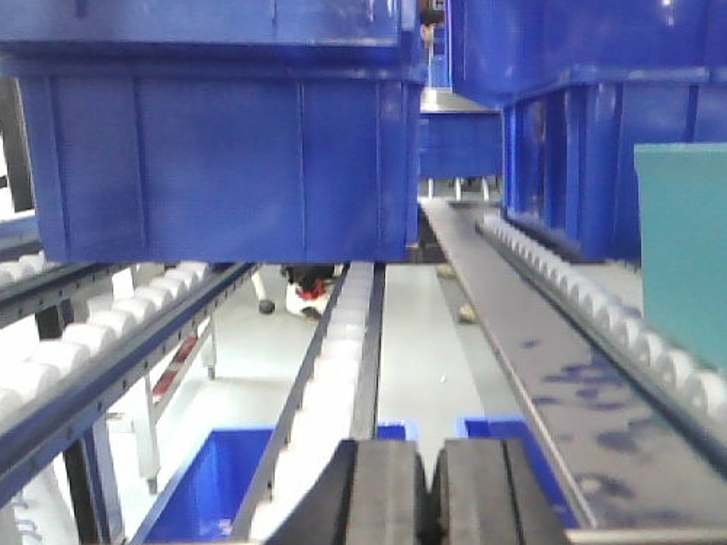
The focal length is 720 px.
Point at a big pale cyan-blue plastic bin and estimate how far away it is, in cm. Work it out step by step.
Position in the image: (166, 160)
Edge pixels: (31, 159), (416, 164)
Size in the image = √((416 - 31)² + (164 - 159)²) = 385 px
Actual size ≈ 31.9 cm
Depth = focal length × actual size / size in the image = 720 × 31.9 / 385 = 59.7 cm
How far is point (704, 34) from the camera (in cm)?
78.7
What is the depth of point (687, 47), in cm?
79.3
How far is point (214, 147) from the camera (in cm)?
61.1
